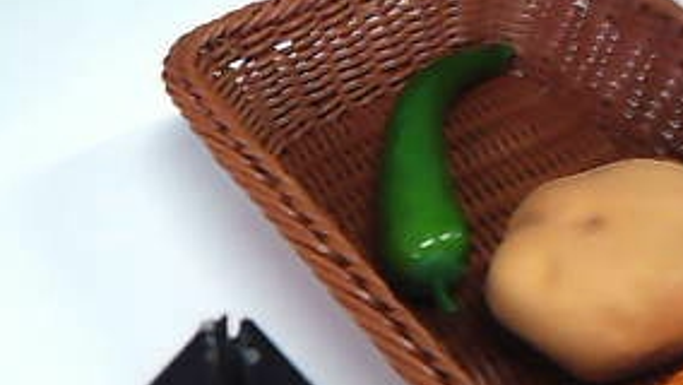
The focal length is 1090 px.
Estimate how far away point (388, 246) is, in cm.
39.3
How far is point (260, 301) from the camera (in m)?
0.421
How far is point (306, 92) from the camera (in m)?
0.474
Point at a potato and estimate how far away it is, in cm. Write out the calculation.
Location: (621, 261)
Endpoints: (584, 171), (650, 367)
Size in pixels = √((650 - 584)² + (367 - 171)²) = 207 px
Real size ≈ 6.9 cm
Depth = focal length × real size / size in pixels = 1090 × 6.9 / 207 = 36.3 cm
